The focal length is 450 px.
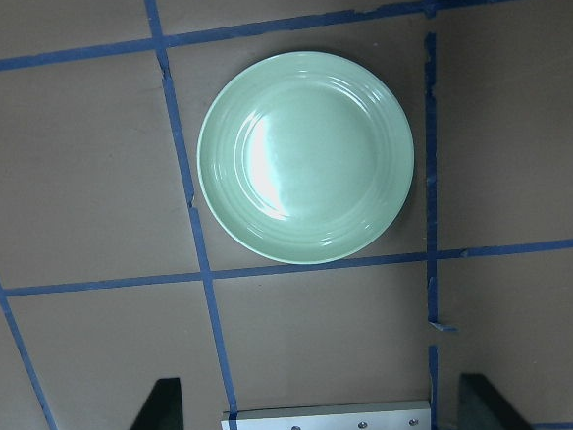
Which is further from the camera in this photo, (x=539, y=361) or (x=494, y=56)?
(x=539, y=361)

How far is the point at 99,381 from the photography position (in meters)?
0.553

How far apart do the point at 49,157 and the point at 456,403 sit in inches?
20.89

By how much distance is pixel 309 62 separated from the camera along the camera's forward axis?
1.323 feet

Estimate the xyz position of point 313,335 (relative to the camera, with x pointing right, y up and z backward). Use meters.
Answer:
(0.031, -0.137, -0.515)

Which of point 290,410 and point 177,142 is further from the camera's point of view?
point 290,410

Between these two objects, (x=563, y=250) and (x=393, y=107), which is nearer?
(x=393, y=107)

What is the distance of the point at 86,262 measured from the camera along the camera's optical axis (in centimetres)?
49.5

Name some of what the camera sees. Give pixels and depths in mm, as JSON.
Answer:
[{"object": "green plate", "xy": [305, 156], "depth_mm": 439}]

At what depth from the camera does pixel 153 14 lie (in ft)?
1.322

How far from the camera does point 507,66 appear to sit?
40.5 centimetres

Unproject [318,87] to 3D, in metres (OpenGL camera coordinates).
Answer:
(0.029, 0.116, -0.415)

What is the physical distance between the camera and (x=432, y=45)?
401 mm

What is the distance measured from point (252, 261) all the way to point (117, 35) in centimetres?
25.3

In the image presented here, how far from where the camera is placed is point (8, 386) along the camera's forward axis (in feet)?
1.846

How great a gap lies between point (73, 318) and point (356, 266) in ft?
1.085

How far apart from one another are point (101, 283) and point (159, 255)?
7.8cm

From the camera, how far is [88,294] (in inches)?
20.06
